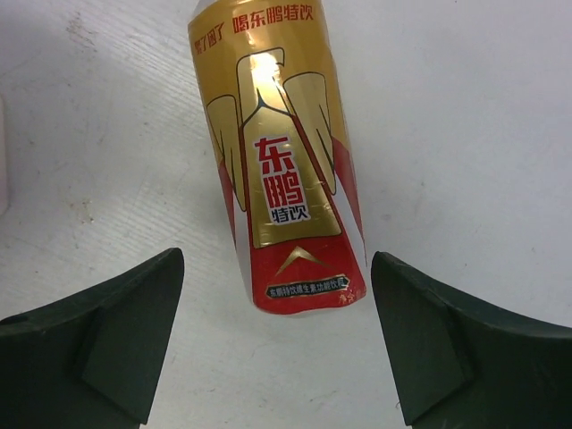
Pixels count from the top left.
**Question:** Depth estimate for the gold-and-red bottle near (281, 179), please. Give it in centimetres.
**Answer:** 14 centimetres

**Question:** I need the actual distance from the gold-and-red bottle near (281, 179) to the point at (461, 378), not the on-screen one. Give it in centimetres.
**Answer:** 9 centimetres

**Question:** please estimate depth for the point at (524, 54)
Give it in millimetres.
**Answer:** 209 millimetres

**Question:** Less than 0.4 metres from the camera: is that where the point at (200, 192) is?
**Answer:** Yep

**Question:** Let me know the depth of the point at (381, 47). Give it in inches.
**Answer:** 8 inches

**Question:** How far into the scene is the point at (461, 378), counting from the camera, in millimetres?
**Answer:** 73 millimetres

